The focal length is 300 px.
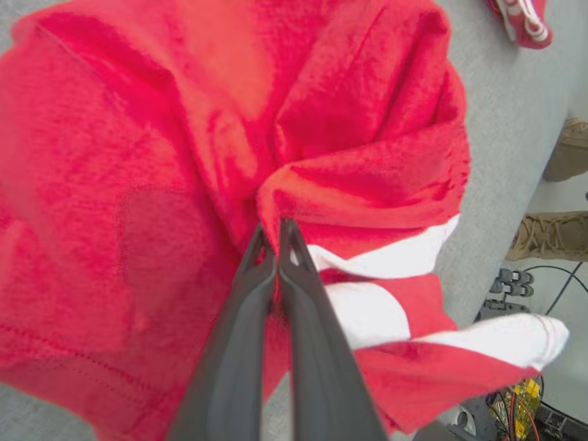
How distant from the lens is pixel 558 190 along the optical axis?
0.901 meters

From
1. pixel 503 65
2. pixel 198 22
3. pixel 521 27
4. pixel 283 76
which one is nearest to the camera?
pixel 198 22

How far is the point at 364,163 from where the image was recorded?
0.121 metres

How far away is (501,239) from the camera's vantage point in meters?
0.269

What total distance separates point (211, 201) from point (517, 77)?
0.305 m

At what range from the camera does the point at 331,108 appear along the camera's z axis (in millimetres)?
132

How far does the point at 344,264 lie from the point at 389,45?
9.2 cm

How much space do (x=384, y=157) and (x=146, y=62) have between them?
103 millimetres

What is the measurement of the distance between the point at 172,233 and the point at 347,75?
10.1 cm

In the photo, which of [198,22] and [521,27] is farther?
[521,27]

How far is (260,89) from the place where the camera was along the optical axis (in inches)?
5.63

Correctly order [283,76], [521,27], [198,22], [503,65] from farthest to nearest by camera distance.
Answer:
[503,65], [521,27], [283,76], [198,22]

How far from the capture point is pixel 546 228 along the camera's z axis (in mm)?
639

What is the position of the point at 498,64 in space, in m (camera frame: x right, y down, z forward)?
(0.177, -0.135, 0.262)

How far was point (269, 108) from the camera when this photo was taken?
144 mm

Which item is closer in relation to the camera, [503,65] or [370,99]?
[370,99]

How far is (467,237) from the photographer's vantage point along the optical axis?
237 millimetres

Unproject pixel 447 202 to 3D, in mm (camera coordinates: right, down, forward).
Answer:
(70, -8, 142)

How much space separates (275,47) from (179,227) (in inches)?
3.95

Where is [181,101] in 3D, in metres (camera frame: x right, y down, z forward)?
(-0.047, -0.050, 0.121)

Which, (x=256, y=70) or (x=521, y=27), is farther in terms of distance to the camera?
(x=521, y=27)

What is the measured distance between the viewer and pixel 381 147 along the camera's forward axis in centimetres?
12.4
